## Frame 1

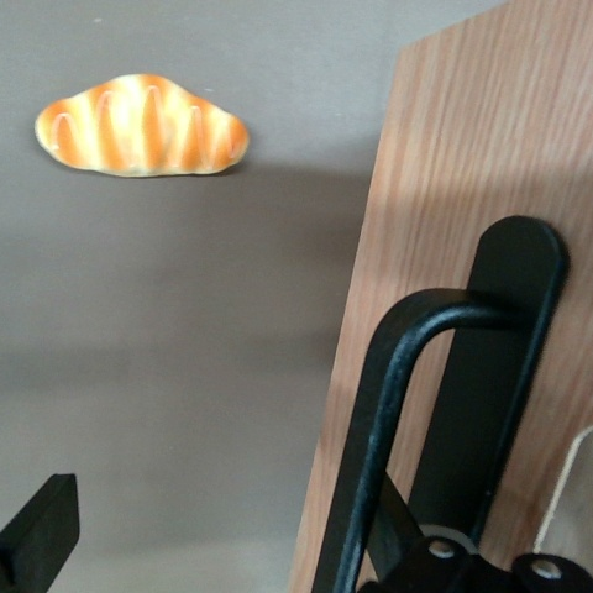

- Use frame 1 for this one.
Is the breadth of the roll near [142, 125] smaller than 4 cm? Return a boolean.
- False
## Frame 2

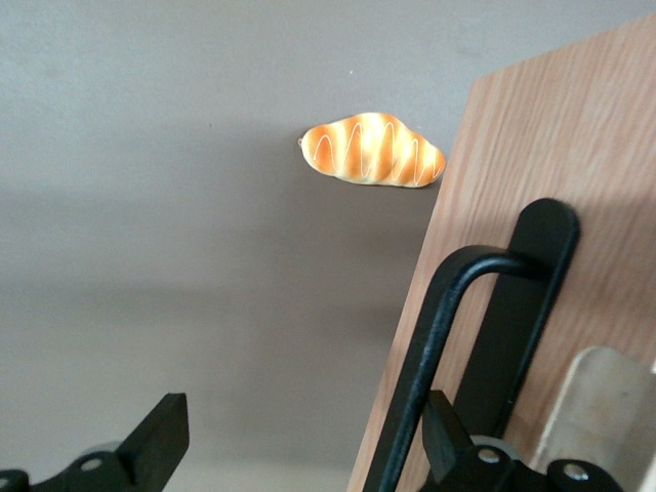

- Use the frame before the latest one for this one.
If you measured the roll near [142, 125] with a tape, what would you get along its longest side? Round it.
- 13 cm.
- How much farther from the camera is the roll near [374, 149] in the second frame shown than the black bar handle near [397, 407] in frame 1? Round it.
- 22 cm.
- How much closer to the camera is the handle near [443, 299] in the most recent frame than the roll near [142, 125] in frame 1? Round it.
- 16 cm.
